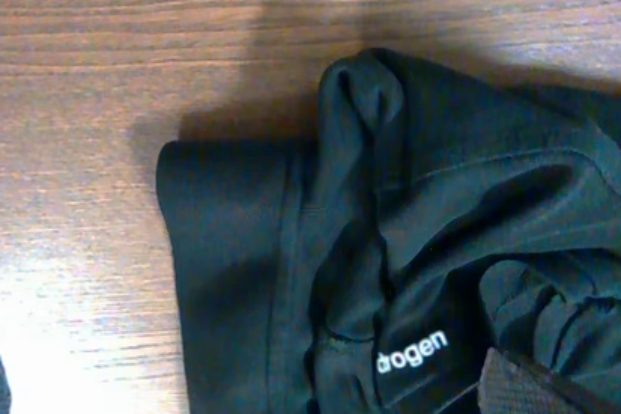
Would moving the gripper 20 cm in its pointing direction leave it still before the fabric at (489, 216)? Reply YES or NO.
NO.
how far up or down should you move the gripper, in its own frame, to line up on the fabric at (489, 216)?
2.3 cm down.
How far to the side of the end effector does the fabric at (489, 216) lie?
10.2 cm right.
